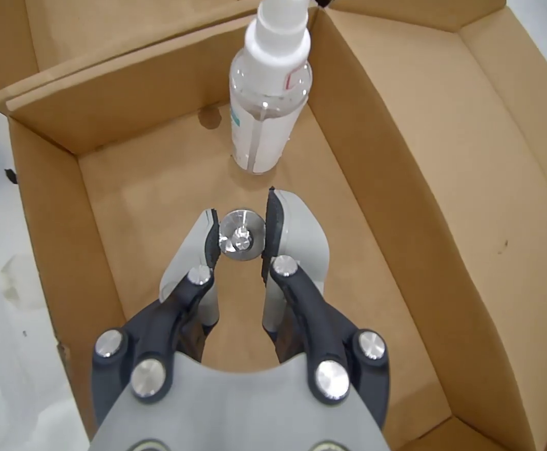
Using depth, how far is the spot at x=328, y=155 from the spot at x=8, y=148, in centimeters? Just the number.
28.2

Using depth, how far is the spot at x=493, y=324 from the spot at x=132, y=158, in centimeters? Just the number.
27.1

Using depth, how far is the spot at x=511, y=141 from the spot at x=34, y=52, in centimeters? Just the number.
46.4

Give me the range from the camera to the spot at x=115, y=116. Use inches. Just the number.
6.6

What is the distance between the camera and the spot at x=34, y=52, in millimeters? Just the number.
190

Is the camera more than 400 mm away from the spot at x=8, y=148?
No

